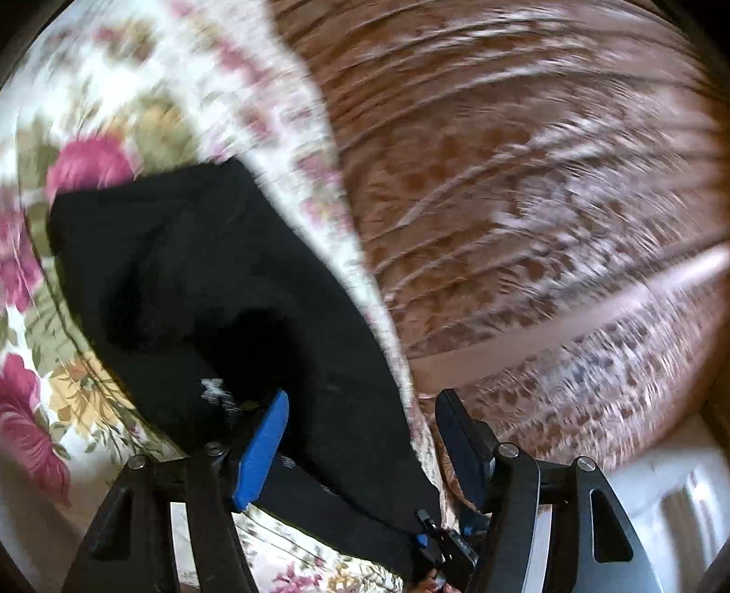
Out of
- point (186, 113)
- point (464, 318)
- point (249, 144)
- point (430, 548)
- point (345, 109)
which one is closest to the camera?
point (186, 113)

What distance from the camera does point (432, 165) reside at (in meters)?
0.529

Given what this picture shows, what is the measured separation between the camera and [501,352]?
2.174 ft

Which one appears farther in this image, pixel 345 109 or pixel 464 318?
pixel 464 318

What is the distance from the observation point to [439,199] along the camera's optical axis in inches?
22.55

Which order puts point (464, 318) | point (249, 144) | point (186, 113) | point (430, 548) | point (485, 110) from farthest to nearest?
point (464, 318), point (485, 110), point (430, 548), point (249, 144), point (186, 113)

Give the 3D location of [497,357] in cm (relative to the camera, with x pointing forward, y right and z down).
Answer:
(66.7, 34.2, 15.3)

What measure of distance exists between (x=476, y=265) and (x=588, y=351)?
496 millimetres

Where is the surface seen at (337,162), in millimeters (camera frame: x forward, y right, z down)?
(596, -61, -306)

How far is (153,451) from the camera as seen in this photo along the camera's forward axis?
88 millimetres

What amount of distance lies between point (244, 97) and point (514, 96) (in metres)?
0.529

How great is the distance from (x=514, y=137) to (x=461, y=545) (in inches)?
29.08

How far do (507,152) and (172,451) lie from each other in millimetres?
651

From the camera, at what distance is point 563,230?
54.0cm

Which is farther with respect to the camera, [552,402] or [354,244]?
[552,402]

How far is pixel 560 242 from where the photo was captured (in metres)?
0.554

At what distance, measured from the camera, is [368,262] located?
68.3 centimetres

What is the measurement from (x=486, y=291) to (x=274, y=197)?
1.743 feet

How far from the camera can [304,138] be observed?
17.43 inches

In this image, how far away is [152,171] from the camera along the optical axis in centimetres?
11.8

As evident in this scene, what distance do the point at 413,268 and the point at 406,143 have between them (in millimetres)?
293

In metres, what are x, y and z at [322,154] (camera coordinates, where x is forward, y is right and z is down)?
(0.515, -0.084, -0.285)

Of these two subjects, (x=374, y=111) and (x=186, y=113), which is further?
(x=374, y=111)
